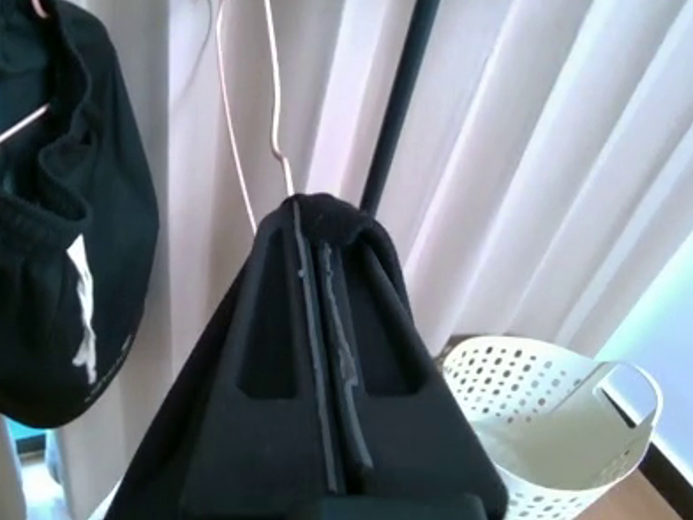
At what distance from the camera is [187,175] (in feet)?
2.40

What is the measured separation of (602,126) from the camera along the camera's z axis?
1.03 meters

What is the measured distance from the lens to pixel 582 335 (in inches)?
60.83

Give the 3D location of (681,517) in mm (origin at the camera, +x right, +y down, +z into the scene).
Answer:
(797, 620, 1514)

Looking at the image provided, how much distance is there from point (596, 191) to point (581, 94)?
0.26 m

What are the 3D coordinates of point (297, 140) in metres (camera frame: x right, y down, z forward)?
(-0.067, -0.162, 0.767)

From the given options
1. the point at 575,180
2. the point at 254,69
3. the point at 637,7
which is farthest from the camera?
the point at 575,180

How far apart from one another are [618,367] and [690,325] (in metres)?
0.23

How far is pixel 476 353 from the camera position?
1.38 m

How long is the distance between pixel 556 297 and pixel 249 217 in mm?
820

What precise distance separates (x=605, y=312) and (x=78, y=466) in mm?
1252

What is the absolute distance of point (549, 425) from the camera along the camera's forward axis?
4.773ft

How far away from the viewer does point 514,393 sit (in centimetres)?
147.3

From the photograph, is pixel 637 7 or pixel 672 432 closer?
pixel 637 7

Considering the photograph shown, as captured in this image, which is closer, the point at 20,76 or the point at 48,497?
the point at 20,76

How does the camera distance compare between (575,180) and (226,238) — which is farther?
(575,180)

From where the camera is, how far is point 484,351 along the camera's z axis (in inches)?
54.74

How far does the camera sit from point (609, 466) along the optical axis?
127.4cm

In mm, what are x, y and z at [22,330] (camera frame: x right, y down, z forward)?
(-246, 54, 408)

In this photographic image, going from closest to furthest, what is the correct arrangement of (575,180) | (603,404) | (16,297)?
(16,297) < (575,180) < (603,404)

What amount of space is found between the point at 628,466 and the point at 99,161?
1146mm

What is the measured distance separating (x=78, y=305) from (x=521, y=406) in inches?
49.52

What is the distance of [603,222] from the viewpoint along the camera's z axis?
124.6 centimetres
